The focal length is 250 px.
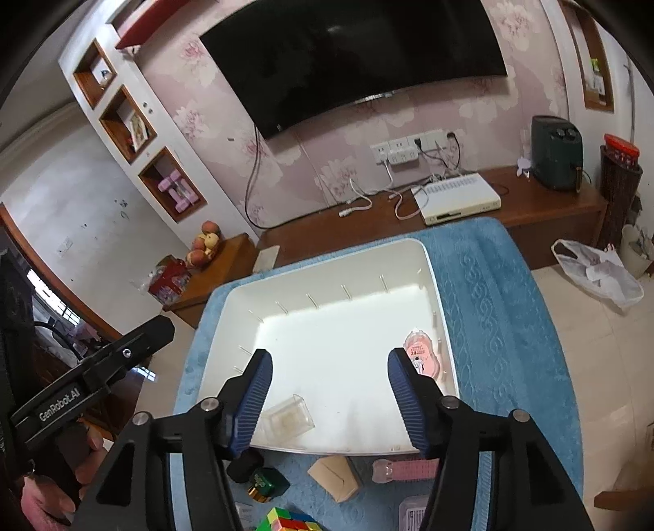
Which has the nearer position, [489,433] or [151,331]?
[489,433]

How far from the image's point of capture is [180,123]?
860 millimetres

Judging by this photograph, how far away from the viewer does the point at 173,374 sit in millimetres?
1520

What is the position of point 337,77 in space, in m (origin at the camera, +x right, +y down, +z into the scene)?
(0.023, -0.786, 0.694)

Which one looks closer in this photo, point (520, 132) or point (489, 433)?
point (489, 433)

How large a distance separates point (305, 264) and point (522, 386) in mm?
432

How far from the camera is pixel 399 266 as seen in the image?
337mm

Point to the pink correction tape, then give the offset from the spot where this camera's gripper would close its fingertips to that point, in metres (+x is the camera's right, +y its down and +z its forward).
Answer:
(423,355), offset (0.107, 0.041, 0.145)

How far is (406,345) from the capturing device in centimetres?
29.4

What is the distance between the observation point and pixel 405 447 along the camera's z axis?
23.1cm

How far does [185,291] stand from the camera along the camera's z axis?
1.108 meters

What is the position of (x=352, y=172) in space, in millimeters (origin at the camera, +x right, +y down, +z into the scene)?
(99, -535, 1070)

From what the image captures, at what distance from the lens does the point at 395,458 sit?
0.213 m

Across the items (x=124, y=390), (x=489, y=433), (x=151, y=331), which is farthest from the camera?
(x=124, y=390)

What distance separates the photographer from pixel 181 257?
2.353 metres

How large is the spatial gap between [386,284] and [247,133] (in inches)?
39.39

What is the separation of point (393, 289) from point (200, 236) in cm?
115.5

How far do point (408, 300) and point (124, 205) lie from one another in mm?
2610

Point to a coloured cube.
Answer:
(286, 520)
